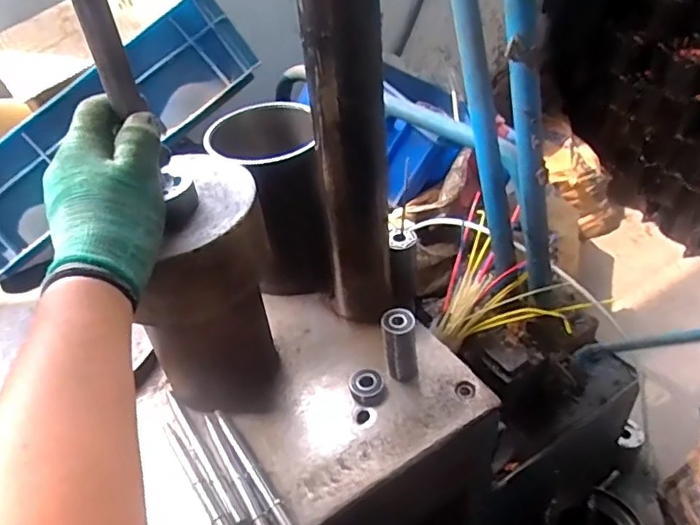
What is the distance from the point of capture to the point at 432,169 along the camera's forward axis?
85.1 centimetres

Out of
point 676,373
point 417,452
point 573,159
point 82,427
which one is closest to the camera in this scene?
point 82,427

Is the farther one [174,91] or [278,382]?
[174,91]

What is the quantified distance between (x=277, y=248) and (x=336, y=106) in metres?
0.23

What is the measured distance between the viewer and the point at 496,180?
0.64m

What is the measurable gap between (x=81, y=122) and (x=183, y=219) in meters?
0.10

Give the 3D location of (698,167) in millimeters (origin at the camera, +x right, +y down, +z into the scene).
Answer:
(776, -213, 1298)

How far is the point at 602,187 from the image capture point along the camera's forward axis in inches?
53.66

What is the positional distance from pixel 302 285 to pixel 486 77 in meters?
0.30

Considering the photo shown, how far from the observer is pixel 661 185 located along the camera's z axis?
1.32 meters

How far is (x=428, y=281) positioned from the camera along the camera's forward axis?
0.82 metres

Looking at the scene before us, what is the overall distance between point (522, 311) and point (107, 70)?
1.700 feet

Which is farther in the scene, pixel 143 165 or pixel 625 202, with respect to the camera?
pixel 625 202

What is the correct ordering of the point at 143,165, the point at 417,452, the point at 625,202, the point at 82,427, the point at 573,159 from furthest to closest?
1. the point at 625,202
2. the point at 573,159
3. the point at 417,452
4. the point at 143,165
5. the point at 82,427

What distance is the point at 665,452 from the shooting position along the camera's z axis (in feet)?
3.08

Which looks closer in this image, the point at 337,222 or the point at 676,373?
the point at 337,222

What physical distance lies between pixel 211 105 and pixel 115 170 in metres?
0.39

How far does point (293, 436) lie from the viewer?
0.54 meters

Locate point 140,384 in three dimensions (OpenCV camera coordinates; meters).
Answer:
(-0.220, 0.128, 0.594)

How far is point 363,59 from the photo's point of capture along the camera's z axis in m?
0.45

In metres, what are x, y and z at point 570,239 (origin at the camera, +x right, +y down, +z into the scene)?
(0.441, -0.046, 1.159)

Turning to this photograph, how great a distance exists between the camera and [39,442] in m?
0.23

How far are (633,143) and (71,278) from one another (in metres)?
1.36
